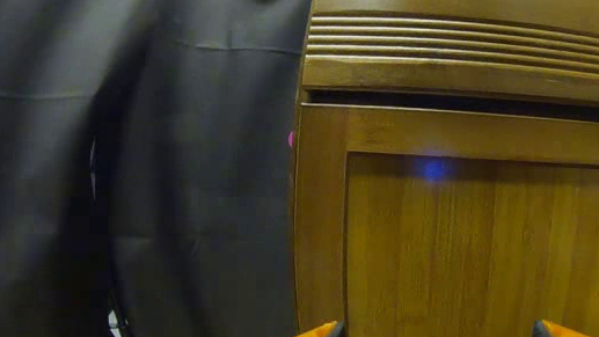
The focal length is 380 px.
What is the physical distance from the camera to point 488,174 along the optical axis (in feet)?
0.630

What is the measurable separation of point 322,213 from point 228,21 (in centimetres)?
52.2

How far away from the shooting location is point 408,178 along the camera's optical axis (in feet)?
0.666

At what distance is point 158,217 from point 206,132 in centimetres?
16.7

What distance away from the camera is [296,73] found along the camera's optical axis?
1.923ft

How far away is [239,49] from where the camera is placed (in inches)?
23.55

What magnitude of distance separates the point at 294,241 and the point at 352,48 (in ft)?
0.436

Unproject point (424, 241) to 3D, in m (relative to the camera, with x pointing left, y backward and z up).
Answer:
(-0.071, -0.203, -0.049)

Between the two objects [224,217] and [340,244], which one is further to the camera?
[224,217]

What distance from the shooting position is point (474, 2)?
19.0cm

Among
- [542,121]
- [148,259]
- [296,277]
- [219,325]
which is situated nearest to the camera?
[542,121]

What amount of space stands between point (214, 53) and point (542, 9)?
522 millimetres

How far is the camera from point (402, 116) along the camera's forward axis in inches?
7.87

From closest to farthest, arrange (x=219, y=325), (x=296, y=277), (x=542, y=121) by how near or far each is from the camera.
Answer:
(x=542, y=121), (x=296, y=277), (x=219, y=325)

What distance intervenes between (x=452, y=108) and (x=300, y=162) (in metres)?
0.095

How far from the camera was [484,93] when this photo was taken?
0.610ft

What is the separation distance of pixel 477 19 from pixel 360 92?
0.089 m

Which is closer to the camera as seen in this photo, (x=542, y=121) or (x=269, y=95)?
(x=542, y=121)

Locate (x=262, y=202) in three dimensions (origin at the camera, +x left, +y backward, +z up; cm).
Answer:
(6.1, -58.7, -5.9)

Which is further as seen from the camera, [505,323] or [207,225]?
[207,225]

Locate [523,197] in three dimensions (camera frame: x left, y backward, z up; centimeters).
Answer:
(-12.9, -18.7, -2.1)

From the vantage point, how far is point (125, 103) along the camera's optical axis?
50.4 cm

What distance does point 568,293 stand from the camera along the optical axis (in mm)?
181
